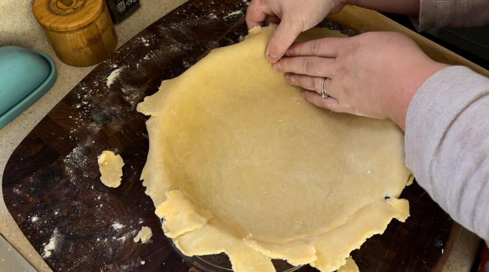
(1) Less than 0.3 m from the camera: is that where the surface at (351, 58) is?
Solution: No.
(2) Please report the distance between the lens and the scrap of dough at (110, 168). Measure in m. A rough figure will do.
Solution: 0.59
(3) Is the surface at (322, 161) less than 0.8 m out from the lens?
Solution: Yes.
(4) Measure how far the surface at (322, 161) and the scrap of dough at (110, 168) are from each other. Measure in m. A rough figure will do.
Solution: 0.23
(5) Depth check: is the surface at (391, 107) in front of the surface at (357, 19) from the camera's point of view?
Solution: Yes.
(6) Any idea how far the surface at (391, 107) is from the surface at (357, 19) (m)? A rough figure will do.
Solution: 0.20
